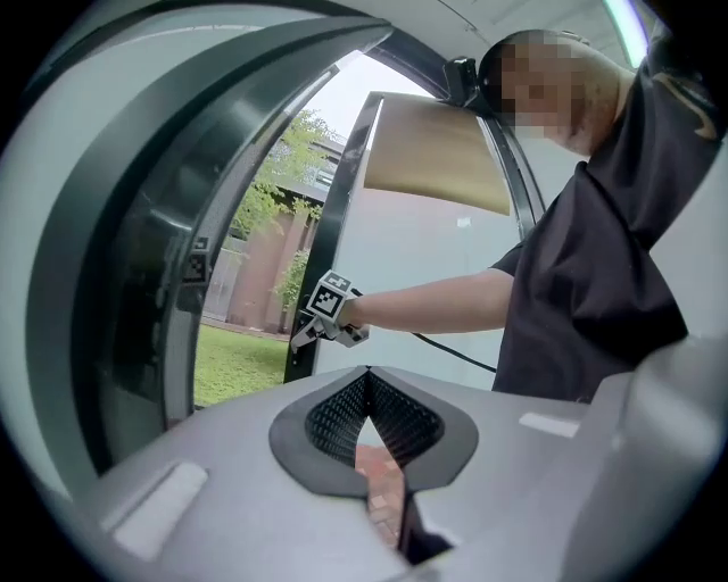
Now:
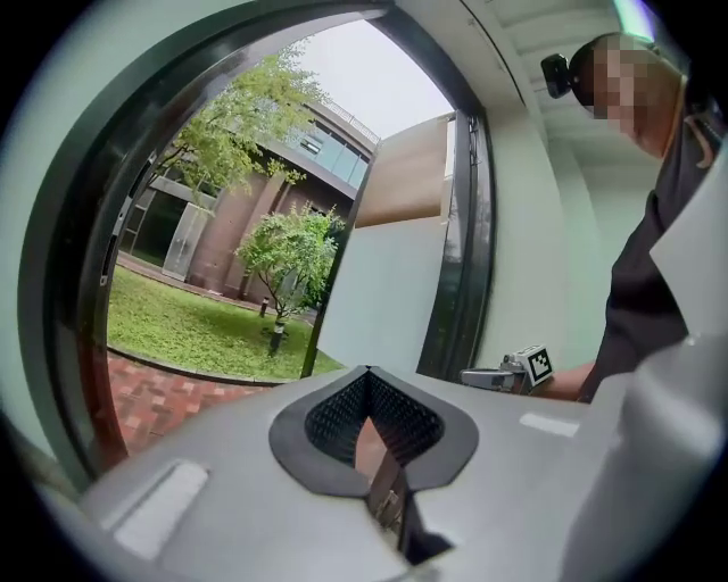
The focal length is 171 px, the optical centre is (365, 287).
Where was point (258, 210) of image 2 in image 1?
[288, 248]
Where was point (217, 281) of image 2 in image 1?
[257, 318]
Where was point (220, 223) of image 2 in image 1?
[253, 264]
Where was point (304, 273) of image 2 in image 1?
hidden
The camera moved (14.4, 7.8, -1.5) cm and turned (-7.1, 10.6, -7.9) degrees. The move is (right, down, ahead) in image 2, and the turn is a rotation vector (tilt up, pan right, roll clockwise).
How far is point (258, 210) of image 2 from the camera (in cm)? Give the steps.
Same point in image 1: (288, 248)
Lens distortion: too large to triangulate
Depth ≈ 553.3 cm
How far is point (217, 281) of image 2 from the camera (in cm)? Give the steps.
Same point in image 1: (257, 318)
Lens distortion: too large to triangulate
Depth ≈ 495.8 cm
